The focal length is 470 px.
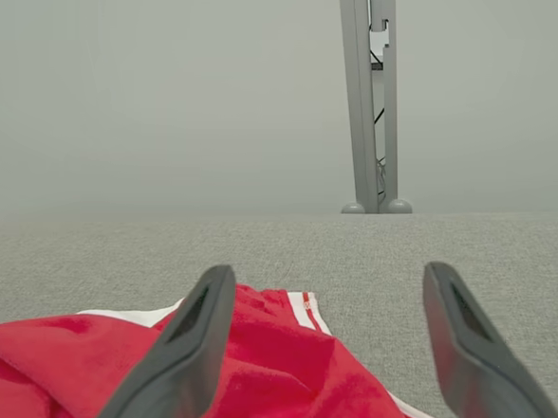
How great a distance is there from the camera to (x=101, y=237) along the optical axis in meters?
0.46

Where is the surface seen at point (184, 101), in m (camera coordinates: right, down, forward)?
(-0.140, -0.160, 0.729)

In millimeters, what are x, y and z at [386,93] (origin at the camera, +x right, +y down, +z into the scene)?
(150, -162, 653)

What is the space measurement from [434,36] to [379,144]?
16.4cm

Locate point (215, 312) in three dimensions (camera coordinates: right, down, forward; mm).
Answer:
(-12, 20, 91)

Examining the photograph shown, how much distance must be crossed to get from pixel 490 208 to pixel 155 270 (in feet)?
1.71

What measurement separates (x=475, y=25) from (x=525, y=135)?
164 mm

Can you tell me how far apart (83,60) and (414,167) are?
51.9cm

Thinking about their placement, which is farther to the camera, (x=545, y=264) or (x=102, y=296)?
(x=102, y=296)

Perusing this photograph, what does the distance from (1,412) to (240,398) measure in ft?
0.29

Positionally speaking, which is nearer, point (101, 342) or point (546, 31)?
point (101, 342)

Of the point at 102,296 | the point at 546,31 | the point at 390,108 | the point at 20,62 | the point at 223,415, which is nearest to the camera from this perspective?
the point at 223,415

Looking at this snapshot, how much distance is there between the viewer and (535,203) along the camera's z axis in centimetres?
65.8

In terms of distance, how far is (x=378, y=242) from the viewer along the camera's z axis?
37.5 cm

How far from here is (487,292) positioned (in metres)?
0.29

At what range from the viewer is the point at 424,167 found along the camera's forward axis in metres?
0.69

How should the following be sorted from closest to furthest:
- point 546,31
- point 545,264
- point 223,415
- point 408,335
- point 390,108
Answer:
point 223,415, point 408,335, point 545,264, point 546,31, point 390,108

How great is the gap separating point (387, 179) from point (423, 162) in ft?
0.20

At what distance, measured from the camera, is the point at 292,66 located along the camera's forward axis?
663 millimetres

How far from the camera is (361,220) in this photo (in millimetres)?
422

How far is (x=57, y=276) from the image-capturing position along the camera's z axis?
39.3cm

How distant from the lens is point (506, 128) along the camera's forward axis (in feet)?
2.06

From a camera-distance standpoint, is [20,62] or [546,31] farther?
[20,62]
